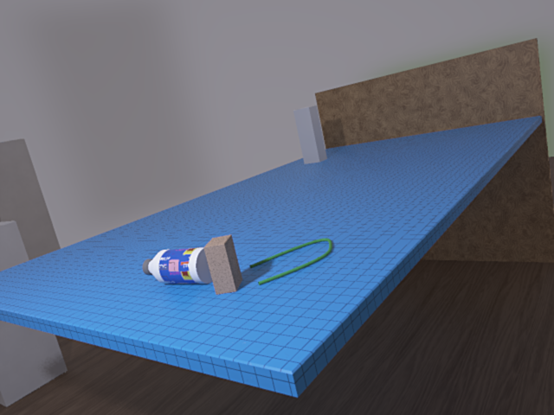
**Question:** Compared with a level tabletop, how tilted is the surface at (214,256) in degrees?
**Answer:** 90

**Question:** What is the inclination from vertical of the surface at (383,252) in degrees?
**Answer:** 90

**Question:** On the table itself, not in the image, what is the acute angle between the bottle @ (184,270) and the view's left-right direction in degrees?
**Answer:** 29

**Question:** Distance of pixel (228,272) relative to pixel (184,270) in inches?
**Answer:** 3.8

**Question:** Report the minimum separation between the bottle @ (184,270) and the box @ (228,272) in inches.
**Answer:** 1.1

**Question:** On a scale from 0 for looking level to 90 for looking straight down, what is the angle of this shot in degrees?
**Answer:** 11

